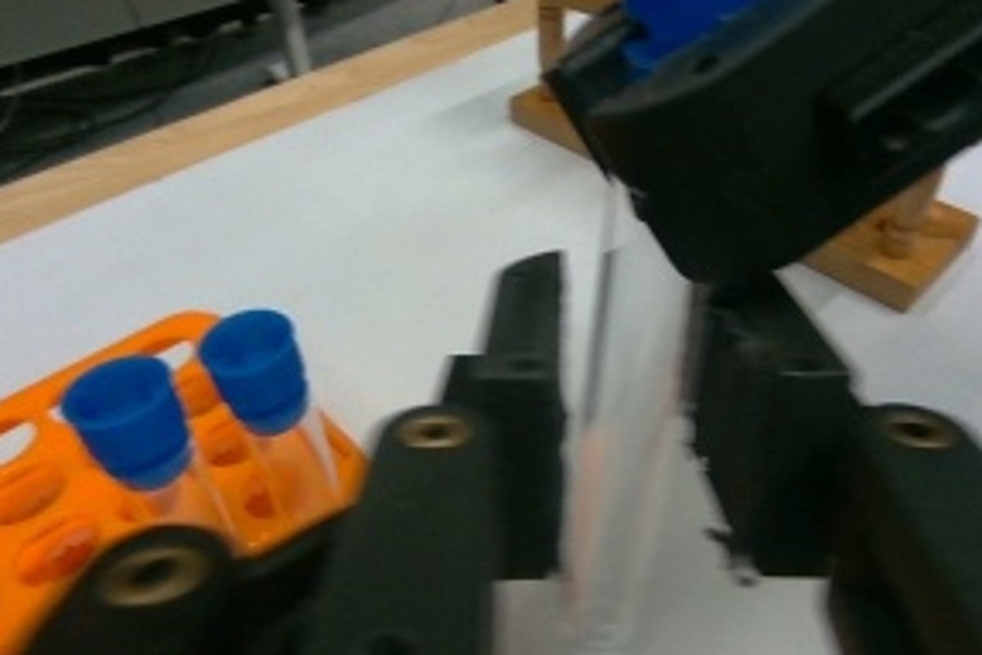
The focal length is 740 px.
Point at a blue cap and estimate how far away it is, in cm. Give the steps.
Location: (117, 404)
Endpoints: (106, 363), (148, 489)
Span in the image = √((148 − 106)² + (489 − 363)²) = 133 px
Physical span ≈ 2.2 cm
Distance = focal length × physical span ÷ span in the image = 740 × 2.2 ÷ 133 = 12.2 cm
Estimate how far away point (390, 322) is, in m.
0.302
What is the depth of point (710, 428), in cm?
8.7
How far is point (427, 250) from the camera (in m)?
0.337
